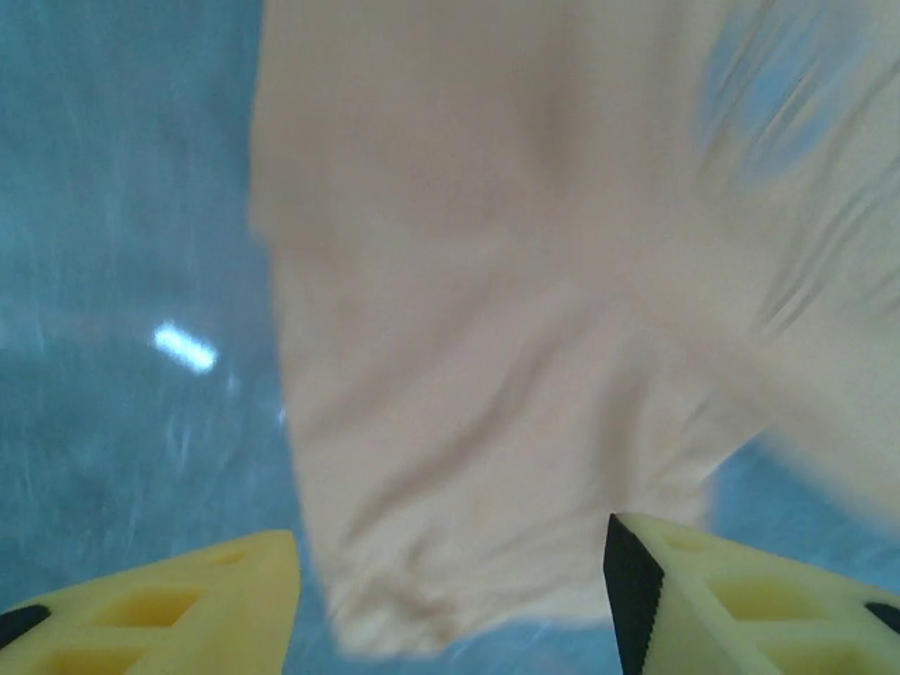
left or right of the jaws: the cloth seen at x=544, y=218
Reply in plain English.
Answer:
For alignment with the cloth, the direction of travel is right.
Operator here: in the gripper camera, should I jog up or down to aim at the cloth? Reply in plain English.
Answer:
To be aimed dead at the cloth, I should move in my camera view up.
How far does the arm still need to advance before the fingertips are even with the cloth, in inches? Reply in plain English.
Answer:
The approach depth from the fingertips to the cloth is about 3.9 inches.
